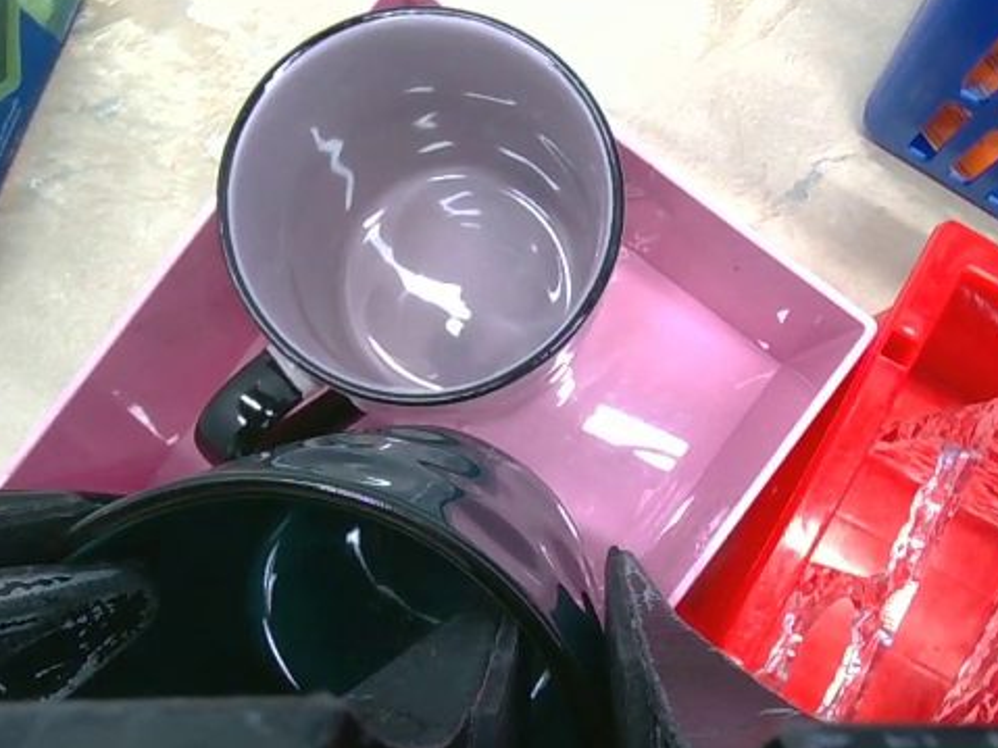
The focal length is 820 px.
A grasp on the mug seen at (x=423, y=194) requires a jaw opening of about nine centimetres.
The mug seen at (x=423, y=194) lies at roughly twenty-five centimetres from the camera.
